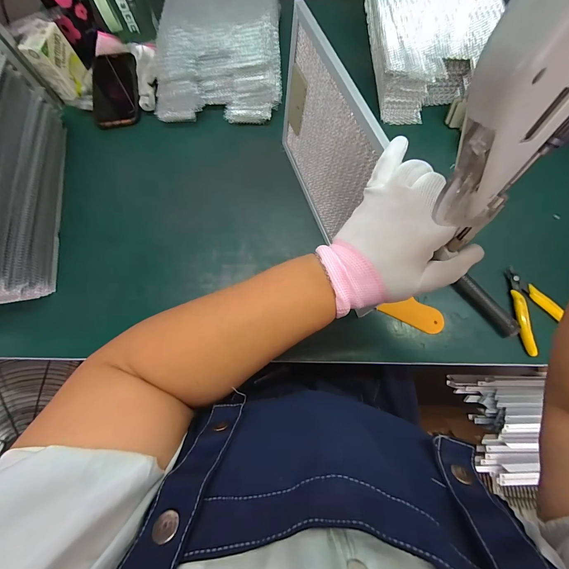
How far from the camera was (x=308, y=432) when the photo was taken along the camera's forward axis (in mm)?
215

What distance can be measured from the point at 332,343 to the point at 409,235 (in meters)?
0.24

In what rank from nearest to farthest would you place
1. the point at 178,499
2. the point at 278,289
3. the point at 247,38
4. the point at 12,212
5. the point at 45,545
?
the point at 45,545 < the point at 178,499 < the point at 278,289 < the point at 12,212 < the point at 247,38

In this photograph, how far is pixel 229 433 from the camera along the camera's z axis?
0.22 m

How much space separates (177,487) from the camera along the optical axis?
17.3 centimetres

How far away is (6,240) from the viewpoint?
1.311 ft

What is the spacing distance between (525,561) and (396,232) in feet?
0.66

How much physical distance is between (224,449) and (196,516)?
0.148 ft

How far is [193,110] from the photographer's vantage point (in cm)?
51.7

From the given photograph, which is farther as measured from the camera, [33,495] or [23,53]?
[23,53]

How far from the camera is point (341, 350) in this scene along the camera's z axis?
0.43 m

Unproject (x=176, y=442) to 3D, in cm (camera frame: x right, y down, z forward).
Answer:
(-8.2, 11.9, 21.8)

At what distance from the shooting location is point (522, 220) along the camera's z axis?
409 millimetres

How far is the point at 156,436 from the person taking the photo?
0.21 meters

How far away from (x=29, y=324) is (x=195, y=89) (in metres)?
0.48

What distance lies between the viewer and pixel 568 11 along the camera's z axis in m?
0.08

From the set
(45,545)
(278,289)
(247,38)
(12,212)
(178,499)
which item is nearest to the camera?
(45,545)

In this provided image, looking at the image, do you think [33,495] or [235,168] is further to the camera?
[235,168]

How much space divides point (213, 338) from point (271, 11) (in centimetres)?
57.6

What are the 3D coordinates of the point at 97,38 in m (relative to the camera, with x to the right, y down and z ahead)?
(-0.370, -0.486, 0.566)

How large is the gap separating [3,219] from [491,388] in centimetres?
82.9

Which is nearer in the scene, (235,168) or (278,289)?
(278,289)

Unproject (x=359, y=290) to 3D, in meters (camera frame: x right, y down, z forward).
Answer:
(0.062, 0.005, 0.238)
